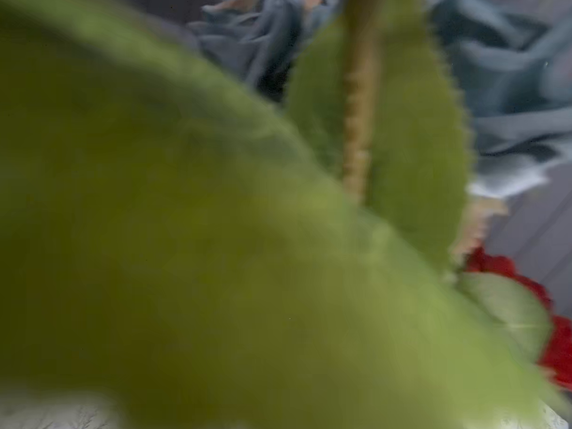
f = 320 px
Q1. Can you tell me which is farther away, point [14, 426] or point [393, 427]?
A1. Point [14, 426].

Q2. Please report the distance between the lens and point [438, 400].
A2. 6.3 cm.

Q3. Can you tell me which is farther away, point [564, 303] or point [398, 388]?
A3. Point [564, 303].

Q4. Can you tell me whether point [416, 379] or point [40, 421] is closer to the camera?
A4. Point [416, 379].

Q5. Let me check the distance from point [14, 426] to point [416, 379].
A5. 37.9 cm.

